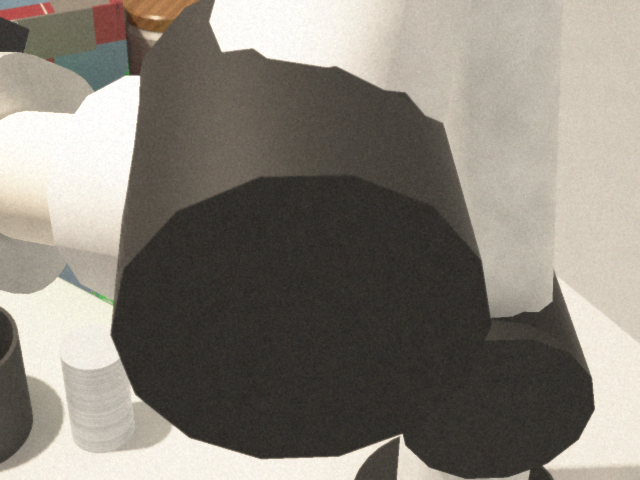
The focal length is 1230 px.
estimated 3D distance, the point at x=522, y=184 to the point at x=25, y=327	18.9 inches
Distance (the cylinder located at x=96, y=390, the point at x=130, y=68)	14.7 inches
the cylinder located at x=96, y=390 distance from viewpoint	30.7 inches
straight-line distance the point at x=559, y=464 to the point at x=639, y=16	96.9 inches
